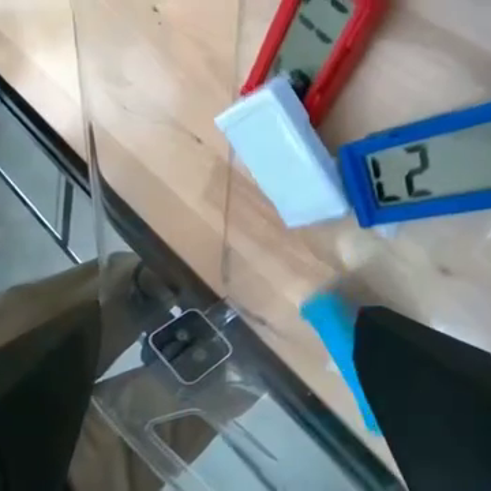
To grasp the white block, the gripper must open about 3.3 cm.
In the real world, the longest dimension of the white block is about 5.9 cm.
